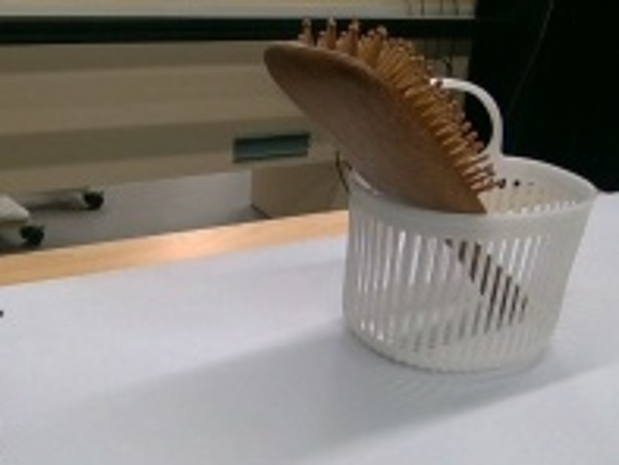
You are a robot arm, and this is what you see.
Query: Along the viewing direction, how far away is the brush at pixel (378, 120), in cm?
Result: 29.3 cm.
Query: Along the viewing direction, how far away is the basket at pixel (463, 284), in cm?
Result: 35.1 cm.
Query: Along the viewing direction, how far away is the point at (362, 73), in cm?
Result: 27.2 cm.
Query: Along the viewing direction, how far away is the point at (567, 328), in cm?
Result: 44.2 cm.
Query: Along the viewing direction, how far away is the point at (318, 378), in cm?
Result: 36.1 cm.
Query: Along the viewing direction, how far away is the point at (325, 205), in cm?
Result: 195.5 cm.
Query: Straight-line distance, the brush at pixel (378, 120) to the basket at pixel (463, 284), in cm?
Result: 10.4 cm.
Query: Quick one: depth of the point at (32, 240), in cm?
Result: 190.2 cm.
